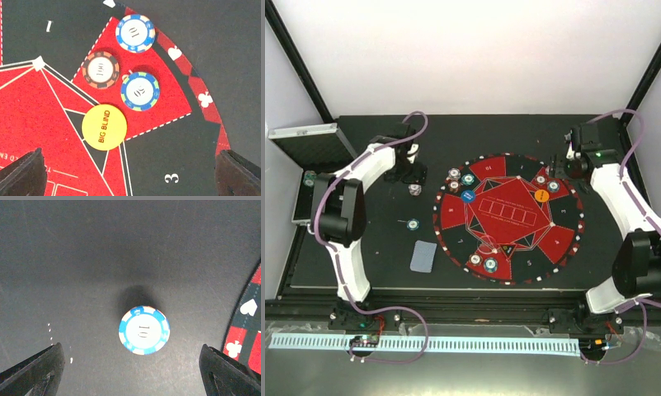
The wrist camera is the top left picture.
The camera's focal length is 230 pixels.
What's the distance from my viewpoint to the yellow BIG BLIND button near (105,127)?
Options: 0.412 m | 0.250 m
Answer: 0.250 m
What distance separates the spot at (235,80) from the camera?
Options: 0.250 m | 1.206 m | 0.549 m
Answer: 0.250 m
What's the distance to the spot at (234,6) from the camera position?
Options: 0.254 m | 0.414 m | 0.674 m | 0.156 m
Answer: 0.254 m
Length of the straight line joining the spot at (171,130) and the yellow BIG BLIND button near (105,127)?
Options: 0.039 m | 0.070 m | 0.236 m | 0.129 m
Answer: 0.070 m
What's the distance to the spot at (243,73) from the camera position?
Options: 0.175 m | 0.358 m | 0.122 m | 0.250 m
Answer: 0.250 m
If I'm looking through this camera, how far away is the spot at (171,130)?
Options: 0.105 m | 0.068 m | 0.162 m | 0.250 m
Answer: 0.250 m
